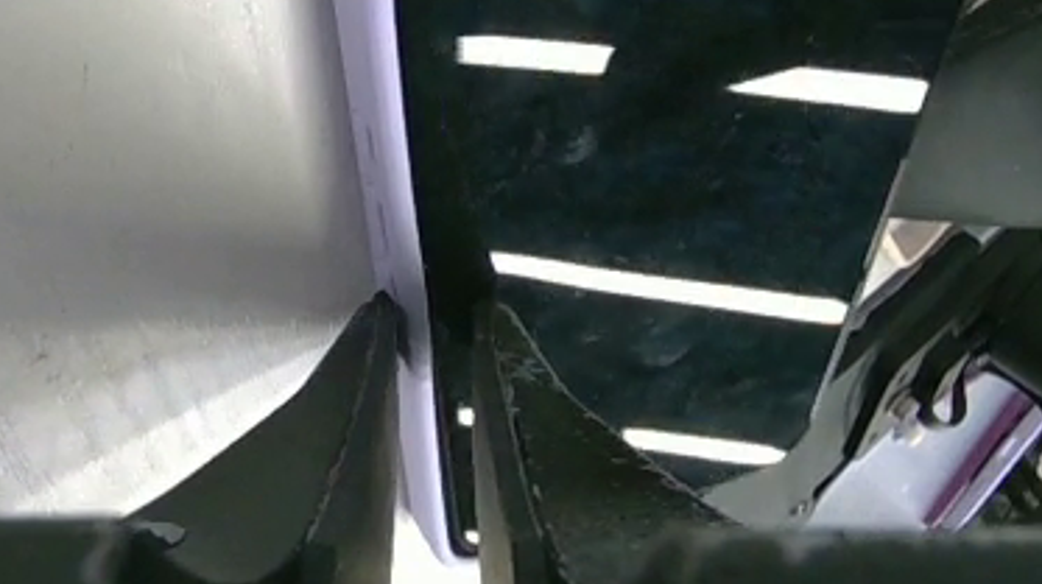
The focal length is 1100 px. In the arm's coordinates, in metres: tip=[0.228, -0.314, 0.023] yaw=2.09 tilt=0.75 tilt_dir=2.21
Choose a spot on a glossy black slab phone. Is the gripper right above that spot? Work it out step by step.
Glossy black slab phone: at (694, 71)
Spot straight below the gripper: (435, 324)
Gap right in the picture ≈ 0.024 m
Gap up in the picture ≈ 0.042 m
Picture right, in the arm's axes = (cos(yaw), sin(yaw)) = (cos(2.09), sin(2.09)) = (-0.496, 0.868)
Picture up, in the arm's axes = (-sin(yaw), cos(yaw)) = (-0.868, -0.496)
Move = gap right * picture right + gap up * picture up = 0.024 * (-0.496, 0.868) + 0.042 * (-0.868, -0.496) = (-0.048, 0.000) m
Target = tip + move = (0.228, -0.314) + (-0.048, 0.000) = (0.180, -0.314) m
Length of the move = sqrt((-0.048)^2 + 0.000^2) = 0.048 m
Lined up (within 0.02 m)? 0.048 >= 0.02, so no
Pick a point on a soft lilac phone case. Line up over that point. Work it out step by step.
Soft lilac phone case: at (375, 71)
Spot straight below the gripper: (435, 324)
Gap right in the picture ≈ -0.007 m
Gap up in the picture ≈ 0.048 m
Picture right, in the arm's axes = (cos(yaw), sin(yaw)) = (cos(2.09), sin(2.09)) = (-0.496, 0.868)
Picture up, in the arm's axes = (-sin(yaw), cos(yaw)) = (-0.868, -0.496)
Move = gap right * picture right + gap up * picture up = -0.007 * (-0.496, 0.868) + 0.048 * (-0.868, -0.496) = (-0.038, -0.030) m
Target = tip + move = (0.228, -0.314) + (-0.038, -0.030) = (0.190, -0.344) m
Length of the move = sqrt((-0.038)^2 + (-0.030)^2) = 0.048 m
Lined up to begin with (within 0.02 m)? 0.048 >= 0.02, so no
